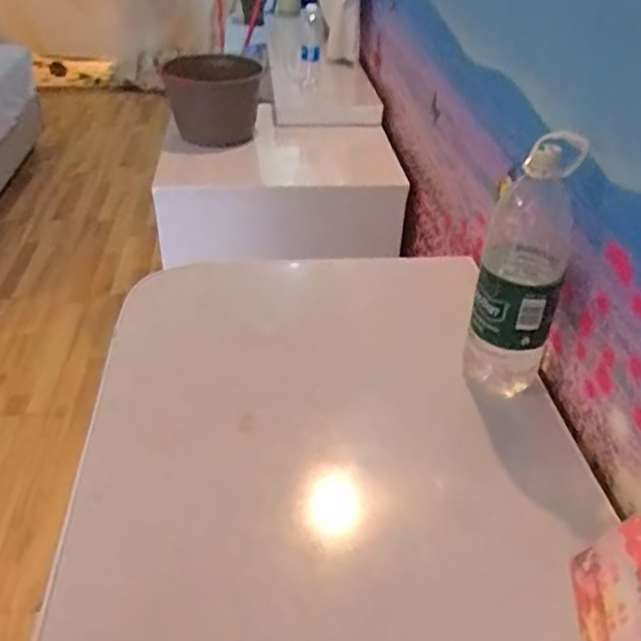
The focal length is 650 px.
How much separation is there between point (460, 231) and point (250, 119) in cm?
51.4

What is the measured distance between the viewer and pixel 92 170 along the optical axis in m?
2.051

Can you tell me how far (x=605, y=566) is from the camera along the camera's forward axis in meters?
0.560

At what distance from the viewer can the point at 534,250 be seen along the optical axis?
69.0 cm

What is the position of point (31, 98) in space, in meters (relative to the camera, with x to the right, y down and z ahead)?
(-0.823, -0.631, 1.838)

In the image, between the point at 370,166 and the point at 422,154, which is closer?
the point at 422,154

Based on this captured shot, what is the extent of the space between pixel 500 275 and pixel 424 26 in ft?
1.981

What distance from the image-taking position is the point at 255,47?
187.3cm

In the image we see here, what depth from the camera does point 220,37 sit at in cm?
186.6

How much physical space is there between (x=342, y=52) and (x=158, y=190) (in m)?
0.567

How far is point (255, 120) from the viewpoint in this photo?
4.221ft

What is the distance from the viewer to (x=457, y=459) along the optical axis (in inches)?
32.34

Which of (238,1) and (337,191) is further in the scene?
(238,1)

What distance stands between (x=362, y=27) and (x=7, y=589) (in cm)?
130.8

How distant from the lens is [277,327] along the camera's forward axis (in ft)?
2.676

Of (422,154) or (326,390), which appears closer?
(326,390)

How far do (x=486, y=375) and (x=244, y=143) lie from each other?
0.757m

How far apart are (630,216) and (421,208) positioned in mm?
614

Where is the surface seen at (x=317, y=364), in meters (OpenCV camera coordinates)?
(-0.004, 0.054, 0.796)

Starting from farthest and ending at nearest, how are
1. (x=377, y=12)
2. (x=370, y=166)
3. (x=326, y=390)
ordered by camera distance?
1. (x=370, y=166)
2. (x=377, y=12)
3. (x=326, y=390)

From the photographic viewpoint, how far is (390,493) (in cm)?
80.8

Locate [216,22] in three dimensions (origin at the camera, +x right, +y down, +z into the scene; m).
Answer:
(-0.298, -0.852, 1.844)

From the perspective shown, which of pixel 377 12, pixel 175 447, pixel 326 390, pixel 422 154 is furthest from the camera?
pixel 377 12
